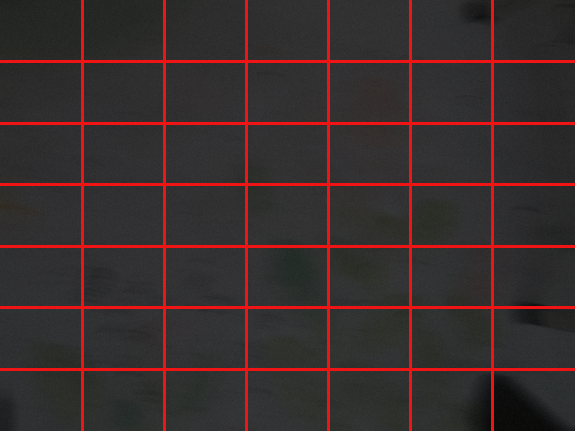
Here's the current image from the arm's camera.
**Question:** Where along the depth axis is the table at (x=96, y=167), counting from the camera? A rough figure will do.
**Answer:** 25 centimeters

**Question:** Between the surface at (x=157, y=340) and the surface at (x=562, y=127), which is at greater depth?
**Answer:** The surface at (x=562, y=127)

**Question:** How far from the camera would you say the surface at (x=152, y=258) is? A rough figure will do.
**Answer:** 27 centimeters

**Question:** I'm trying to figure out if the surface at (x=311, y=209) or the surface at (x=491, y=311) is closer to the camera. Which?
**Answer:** The surface at (x=311, y=209)

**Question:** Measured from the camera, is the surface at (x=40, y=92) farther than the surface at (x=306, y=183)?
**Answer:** No

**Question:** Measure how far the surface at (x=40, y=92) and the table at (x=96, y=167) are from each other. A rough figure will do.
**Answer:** 5 centimeters

